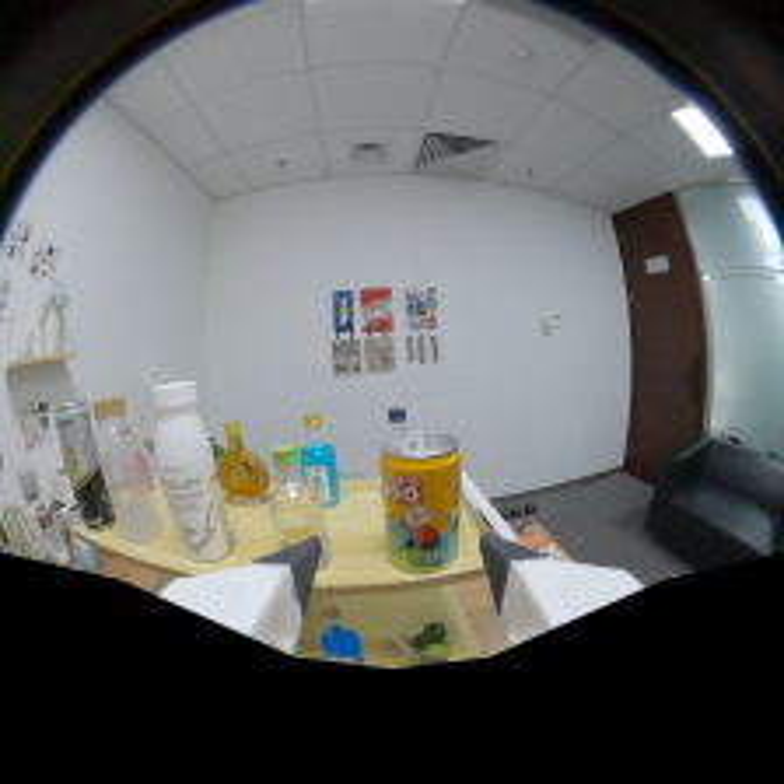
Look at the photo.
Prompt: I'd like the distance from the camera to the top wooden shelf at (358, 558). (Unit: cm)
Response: Approx. 21.6 centimeters

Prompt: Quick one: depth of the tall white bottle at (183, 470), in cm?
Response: Approx. 18.1 centimeters

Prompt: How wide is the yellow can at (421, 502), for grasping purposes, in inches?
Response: Approx. 1.9 inches

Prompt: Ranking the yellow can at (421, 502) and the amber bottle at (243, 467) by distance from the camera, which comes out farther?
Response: The amber bottle

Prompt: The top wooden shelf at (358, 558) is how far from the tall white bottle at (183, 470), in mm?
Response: Approx. 150 millimeters

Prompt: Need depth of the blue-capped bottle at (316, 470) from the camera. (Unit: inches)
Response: Approx. 11.5 inches

